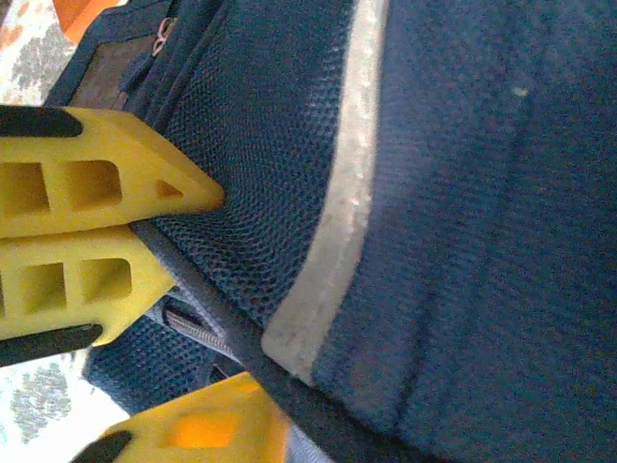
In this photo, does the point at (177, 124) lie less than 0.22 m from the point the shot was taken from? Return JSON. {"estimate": true}
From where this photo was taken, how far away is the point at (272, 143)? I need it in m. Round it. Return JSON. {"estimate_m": 0.09}
